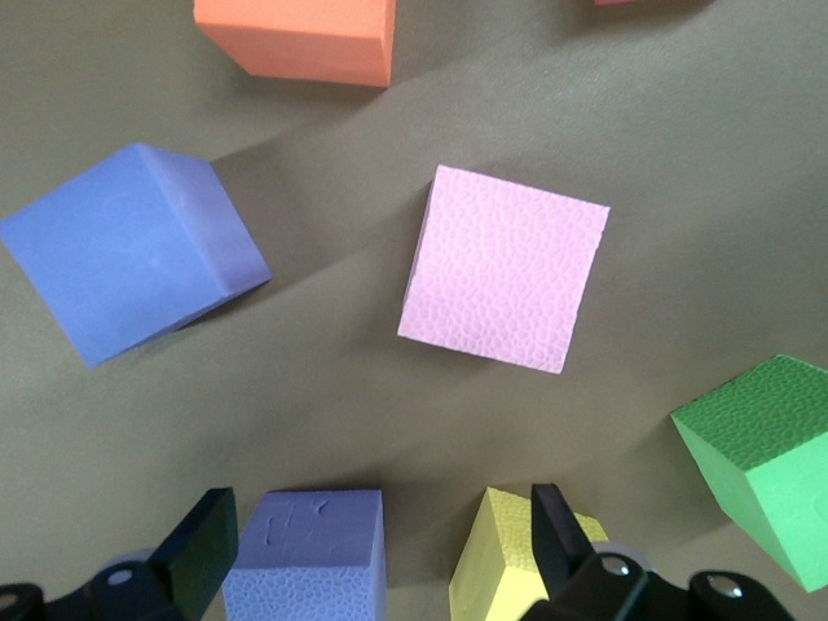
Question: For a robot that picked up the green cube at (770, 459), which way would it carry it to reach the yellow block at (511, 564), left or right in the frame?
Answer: Left

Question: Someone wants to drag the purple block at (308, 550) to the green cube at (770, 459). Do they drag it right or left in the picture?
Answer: Right

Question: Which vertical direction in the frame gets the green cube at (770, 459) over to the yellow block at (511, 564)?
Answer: Down

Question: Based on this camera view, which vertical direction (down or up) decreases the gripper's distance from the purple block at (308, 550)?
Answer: Down

